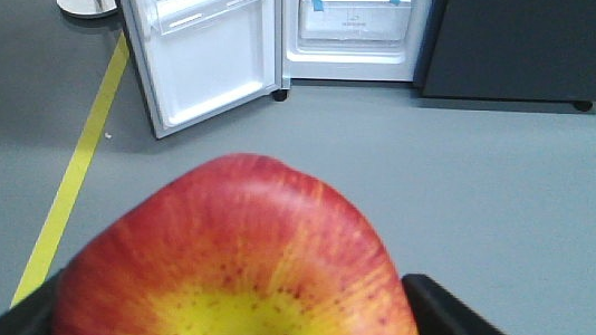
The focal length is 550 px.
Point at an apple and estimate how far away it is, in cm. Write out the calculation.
Location: (233, 322)
Edge pixels: (56, 306), (409, 306)
Apparent size = 409 - 56 = 353 px
Actual size: about 6.3 cm
Distance from the camera = focal length * actual size / apparent size = 550 * 6.3 / 353 = 9.8 cm
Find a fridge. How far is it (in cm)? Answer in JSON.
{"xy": [239, 9], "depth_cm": 126.8}
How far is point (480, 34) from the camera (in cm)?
132.4
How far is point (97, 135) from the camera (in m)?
1.532
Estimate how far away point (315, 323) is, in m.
0.095
